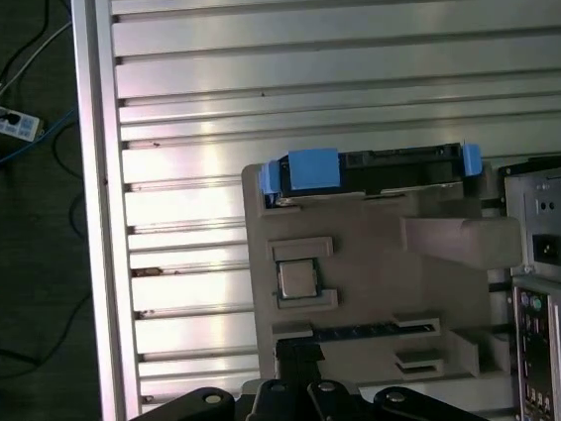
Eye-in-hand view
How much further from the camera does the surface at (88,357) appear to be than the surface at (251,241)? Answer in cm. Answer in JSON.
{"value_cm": 82.7}
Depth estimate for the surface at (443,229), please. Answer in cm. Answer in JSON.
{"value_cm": 27.9}
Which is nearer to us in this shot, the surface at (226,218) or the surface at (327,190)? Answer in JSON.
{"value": "surface at (327,190)"}
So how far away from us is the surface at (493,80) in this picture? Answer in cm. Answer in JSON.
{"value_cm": 37.5}
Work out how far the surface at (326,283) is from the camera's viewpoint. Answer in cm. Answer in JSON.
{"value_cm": 35.9}
